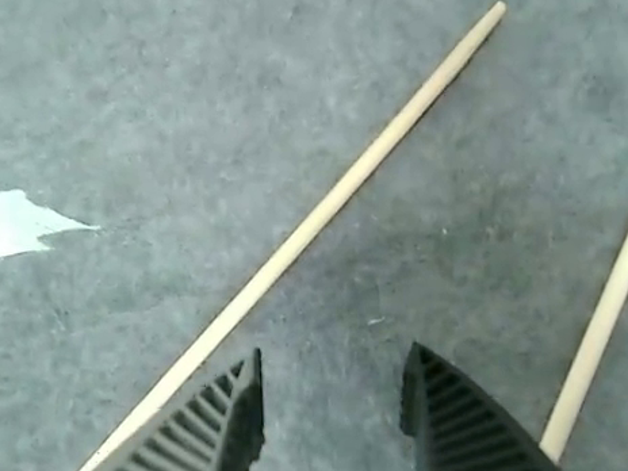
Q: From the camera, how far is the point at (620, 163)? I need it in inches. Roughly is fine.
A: The depth is 6 in.
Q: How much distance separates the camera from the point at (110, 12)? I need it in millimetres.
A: Maybe 162 mm.
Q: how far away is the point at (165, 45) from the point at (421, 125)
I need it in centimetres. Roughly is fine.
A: It comes to 7 cm.
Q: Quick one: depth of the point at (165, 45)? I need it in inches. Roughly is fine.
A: The camera is 6 in from the point at (165, 45).
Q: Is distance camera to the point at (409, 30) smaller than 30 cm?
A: Yes.
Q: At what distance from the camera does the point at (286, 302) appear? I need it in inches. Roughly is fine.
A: Roughly 6 in.
